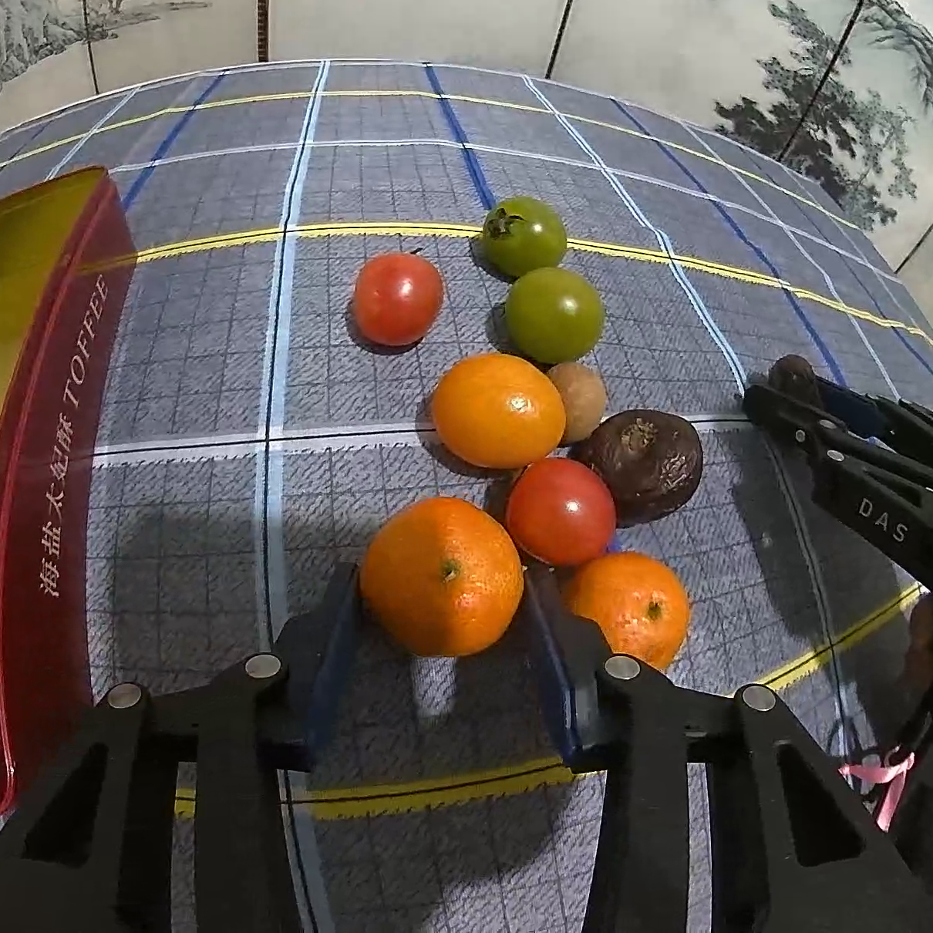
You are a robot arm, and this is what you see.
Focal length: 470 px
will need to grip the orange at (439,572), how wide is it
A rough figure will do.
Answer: About 4 cm
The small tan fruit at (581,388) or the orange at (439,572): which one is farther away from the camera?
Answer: The small tan fruit
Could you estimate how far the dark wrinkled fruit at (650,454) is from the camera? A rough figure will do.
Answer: About 13 cm
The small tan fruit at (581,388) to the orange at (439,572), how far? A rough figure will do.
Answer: About 8 cm
